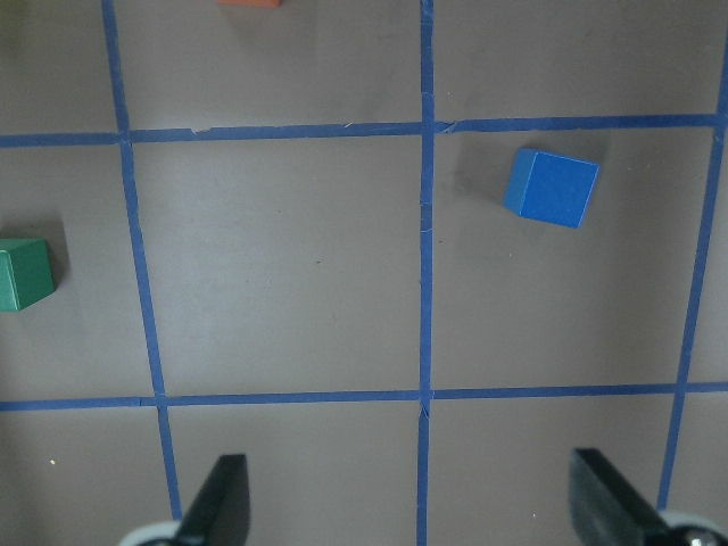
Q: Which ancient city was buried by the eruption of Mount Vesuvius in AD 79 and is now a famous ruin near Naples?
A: Pompeii was buried by the eruption of Mount Vesuvius.
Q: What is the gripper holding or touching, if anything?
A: The gripper doesn't appear to be holding or touching anything.
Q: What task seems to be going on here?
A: Picking or arranging blocks on a grid
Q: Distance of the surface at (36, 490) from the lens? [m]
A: The surface at (36, 490) sits about 0.521 metres away.
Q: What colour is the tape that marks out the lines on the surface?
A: The tape is blue.
